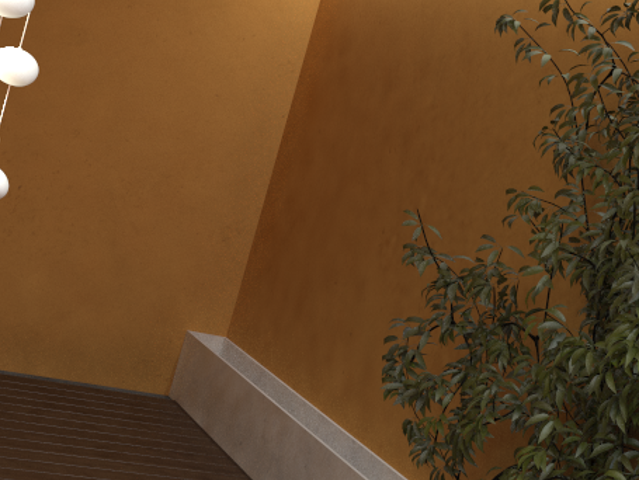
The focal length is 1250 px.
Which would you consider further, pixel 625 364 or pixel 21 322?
pixel 21 322

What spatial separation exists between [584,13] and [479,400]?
5.72ft

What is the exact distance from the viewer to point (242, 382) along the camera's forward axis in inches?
255

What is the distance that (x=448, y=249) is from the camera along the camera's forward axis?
5.45 m

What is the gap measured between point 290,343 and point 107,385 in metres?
1.21

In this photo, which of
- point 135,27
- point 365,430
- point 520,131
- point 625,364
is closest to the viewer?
point 625,364

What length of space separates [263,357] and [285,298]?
0.36 metres

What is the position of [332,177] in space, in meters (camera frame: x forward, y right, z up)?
(6.62, 0.07, 0.33)

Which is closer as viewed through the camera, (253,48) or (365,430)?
(365,430)

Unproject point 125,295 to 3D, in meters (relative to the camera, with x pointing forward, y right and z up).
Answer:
(7.13, -1.09, -0.31)

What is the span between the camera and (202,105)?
7.08 meters

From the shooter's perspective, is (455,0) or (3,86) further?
(3,86)

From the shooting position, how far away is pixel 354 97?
21.6ft

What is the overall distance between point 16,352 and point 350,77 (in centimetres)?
237

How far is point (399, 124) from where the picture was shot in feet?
20.0

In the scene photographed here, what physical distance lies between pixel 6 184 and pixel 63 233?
16.2 ft

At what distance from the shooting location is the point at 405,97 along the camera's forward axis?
6.09 meters

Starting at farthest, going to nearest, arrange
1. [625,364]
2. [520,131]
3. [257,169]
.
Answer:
[257,169], [520,131], [625,364]

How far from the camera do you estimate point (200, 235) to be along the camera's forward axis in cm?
723

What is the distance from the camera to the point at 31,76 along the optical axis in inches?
80.1

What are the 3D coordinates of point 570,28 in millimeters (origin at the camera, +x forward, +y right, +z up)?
(4973, 1018, 856)

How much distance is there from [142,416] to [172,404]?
411 millimetres

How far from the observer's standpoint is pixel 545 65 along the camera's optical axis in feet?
16.7
